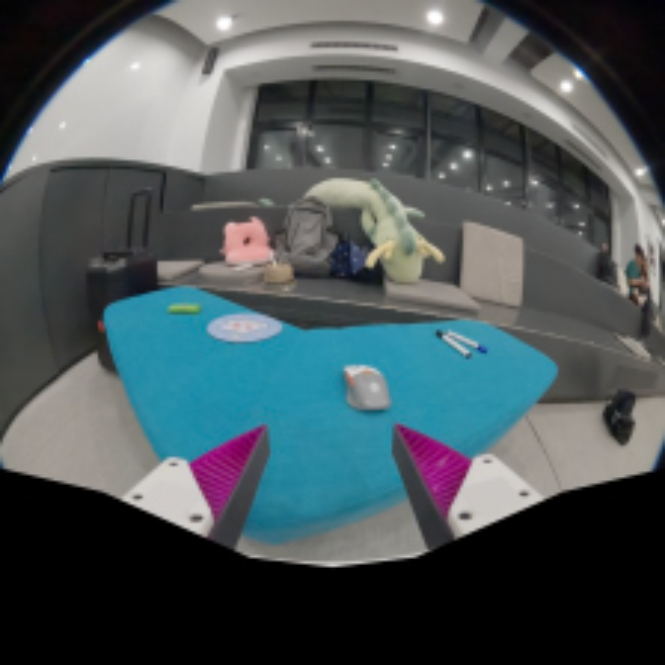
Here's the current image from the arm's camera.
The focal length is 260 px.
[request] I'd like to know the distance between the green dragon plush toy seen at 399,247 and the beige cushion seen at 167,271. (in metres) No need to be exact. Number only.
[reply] 1.22
